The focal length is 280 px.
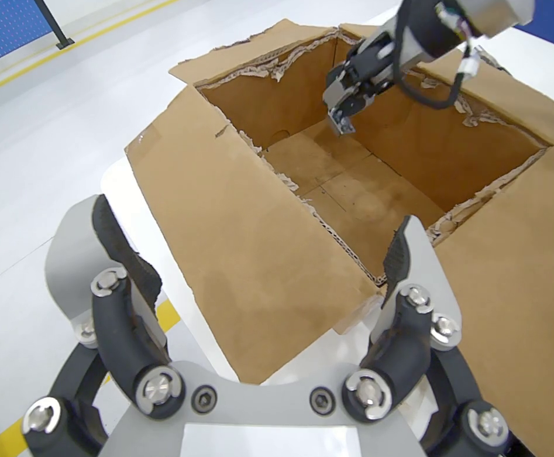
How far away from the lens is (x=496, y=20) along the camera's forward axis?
187mm

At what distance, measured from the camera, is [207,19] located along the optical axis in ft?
6.575

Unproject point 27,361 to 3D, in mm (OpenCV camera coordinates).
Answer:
(-861, 466, 906)

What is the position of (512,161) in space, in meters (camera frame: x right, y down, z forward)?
(0.247, -0.069, 0.291)

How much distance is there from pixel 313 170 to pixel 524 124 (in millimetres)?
258

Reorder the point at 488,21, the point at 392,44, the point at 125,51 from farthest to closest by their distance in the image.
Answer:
the point at 125,51 > the point at 392,44 > the point at 488,21

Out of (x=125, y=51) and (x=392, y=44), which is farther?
(x=125, y=51)

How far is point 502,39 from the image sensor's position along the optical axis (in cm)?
62.2

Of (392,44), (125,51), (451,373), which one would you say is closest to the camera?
(451,373)

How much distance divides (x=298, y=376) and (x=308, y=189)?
249mm

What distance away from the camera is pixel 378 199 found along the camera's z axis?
0.414m

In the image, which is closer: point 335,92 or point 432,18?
point 432,18

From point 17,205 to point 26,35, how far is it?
5.386ft

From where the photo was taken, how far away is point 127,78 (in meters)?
1.667

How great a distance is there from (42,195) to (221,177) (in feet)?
4.769

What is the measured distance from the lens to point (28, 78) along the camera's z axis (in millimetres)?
1779

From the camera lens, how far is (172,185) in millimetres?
278

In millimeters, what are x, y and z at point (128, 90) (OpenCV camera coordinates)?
(-917, -849, 1597)

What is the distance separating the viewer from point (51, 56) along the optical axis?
1.903 meters

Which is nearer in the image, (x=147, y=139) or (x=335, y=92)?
(x=335, y=92)

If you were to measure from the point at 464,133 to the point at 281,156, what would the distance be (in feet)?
0.835

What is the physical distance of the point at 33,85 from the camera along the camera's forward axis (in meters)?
1.716

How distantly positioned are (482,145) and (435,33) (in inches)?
6.20
